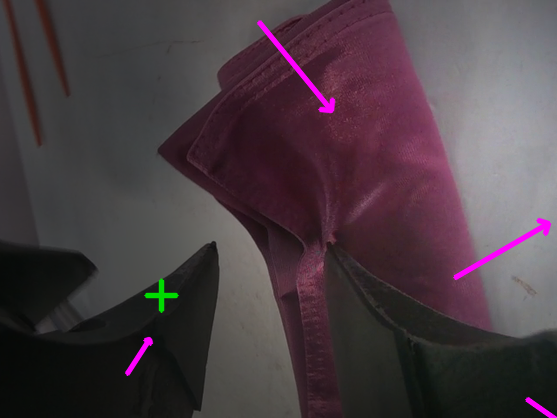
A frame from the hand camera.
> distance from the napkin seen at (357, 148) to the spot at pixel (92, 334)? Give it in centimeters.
8.8 cm
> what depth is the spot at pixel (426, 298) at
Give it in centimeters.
12.1 cm
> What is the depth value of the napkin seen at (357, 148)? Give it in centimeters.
11.7 cm
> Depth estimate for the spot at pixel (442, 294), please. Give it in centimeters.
11.8 cm
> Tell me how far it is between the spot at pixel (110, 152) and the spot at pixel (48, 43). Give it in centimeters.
11.7 cm
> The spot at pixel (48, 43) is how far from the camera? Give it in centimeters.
30.8 cm
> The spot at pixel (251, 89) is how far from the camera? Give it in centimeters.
11.5 cm
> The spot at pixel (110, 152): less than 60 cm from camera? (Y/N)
Y
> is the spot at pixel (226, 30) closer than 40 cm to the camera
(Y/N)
Y
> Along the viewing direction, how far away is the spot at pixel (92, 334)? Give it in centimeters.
6.5 cm
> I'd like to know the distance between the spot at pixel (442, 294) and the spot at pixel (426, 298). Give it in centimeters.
0.5 cm
